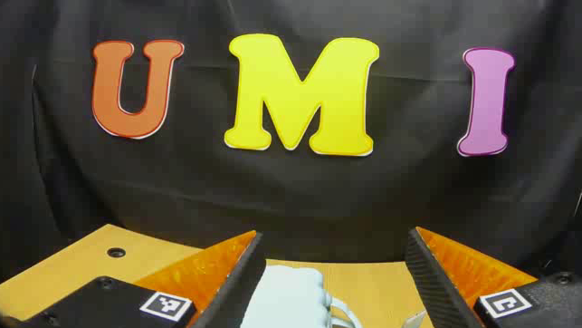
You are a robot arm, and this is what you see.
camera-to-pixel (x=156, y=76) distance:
61.7 centimetres
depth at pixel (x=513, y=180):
56.7 centimetres
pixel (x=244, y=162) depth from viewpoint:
63.2 centimetres
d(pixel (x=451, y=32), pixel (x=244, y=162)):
57.4 centimetres
